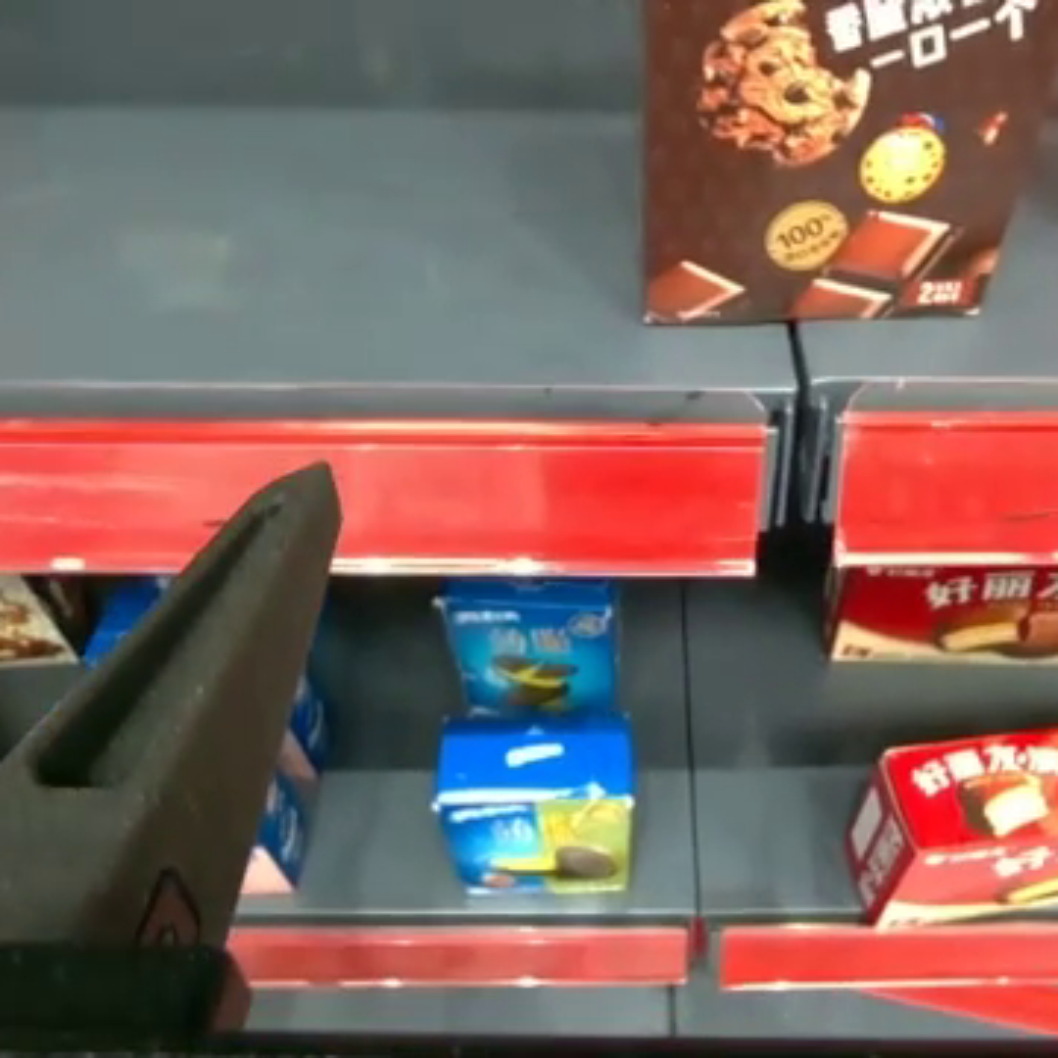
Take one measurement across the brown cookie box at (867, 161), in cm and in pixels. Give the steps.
True span ≈ 8.7 cm
Endpoints: (645, 161), (1027, 161)
Apparent span = 1027 - 645 = 382 px
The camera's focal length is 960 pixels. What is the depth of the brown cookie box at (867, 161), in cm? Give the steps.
Depth = focal length · true span / apparent span = 960 · 8.7 / 382 = 21.9 cm
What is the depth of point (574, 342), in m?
0.245
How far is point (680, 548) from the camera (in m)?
0.245
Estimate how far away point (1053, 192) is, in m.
0.289
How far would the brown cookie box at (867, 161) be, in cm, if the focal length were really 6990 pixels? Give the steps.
Depth = focal length · true span / apparent span = 6990 · 8.7 / 382 = 159.2 cm
